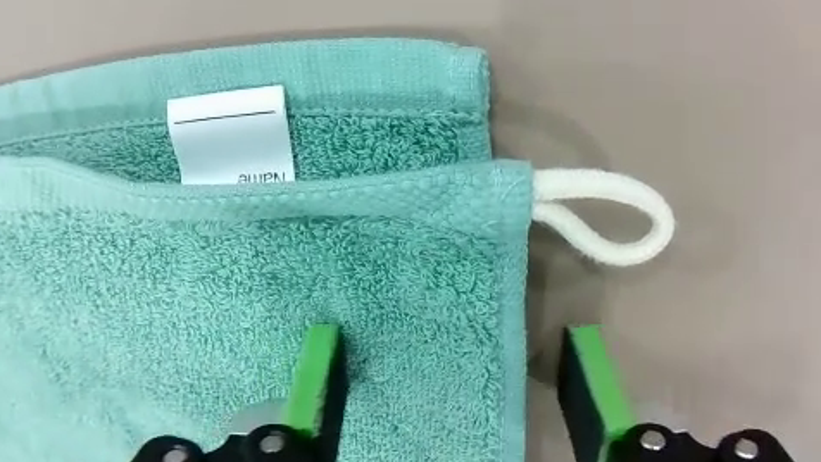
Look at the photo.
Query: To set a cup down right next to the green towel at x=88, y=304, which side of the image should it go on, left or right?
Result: left
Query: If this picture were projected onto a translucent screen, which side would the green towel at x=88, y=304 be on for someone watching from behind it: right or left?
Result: right
